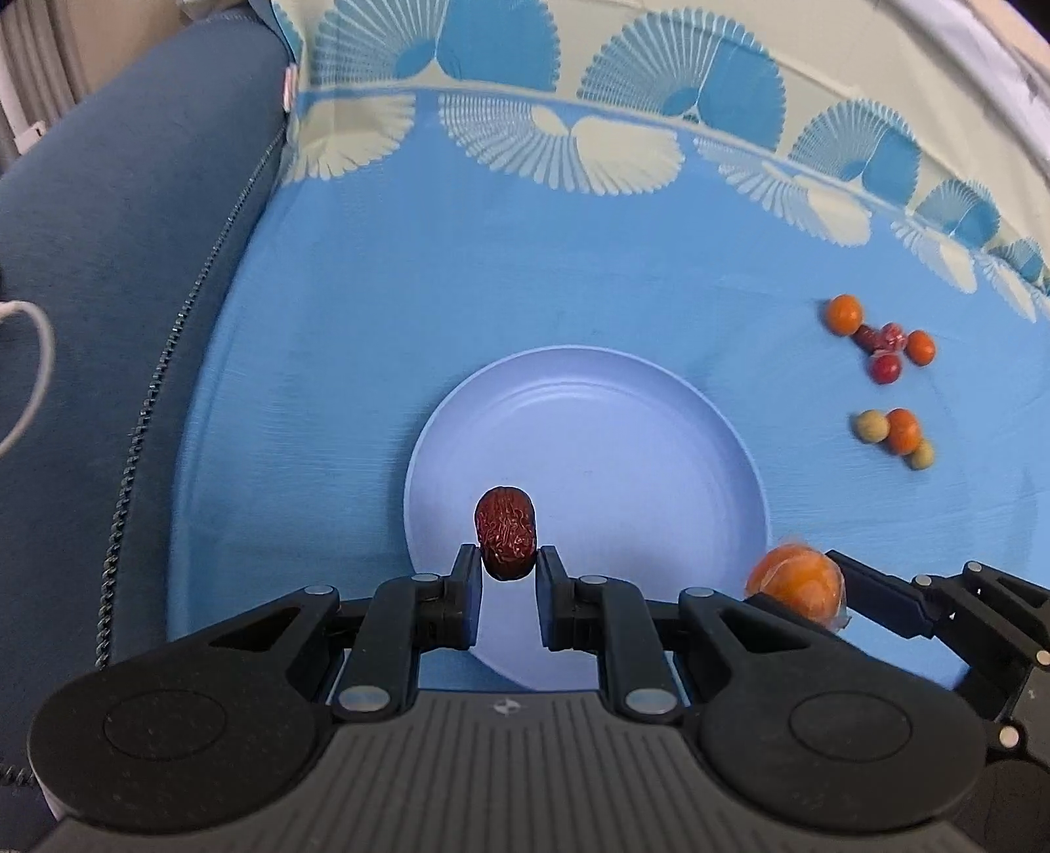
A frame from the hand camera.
Scanning the image column by column from left to right, which do you reach first, the orange seen at (798, 584) or the wrinkled red date?
(A) the wrinkled red date (B) the orange
A

If you cut the picture in two and binned the half without the part of the dark blue cushion seen at (99, 329), which half, left or right, did you bin?
(A) right (B) left
A

Starting at the orange seen at (798, 584) and applying the offset to the wrinkled red date twice, on which side of the wrinkled red date do you land, left or right?
(A) left (B) right
A

